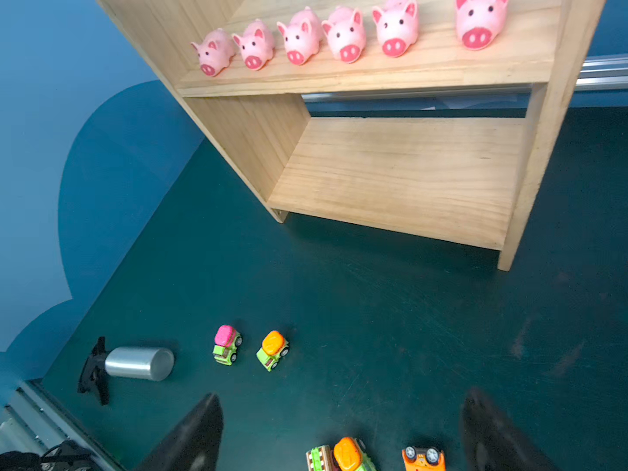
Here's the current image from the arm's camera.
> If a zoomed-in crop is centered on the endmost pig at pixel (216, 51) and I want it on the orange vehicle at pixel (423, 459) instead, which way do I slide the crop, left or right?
right
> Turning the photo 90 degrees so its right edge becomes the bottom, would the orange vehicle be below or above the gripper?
below
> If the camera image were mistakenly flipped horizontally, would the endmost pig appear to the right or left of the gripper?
right
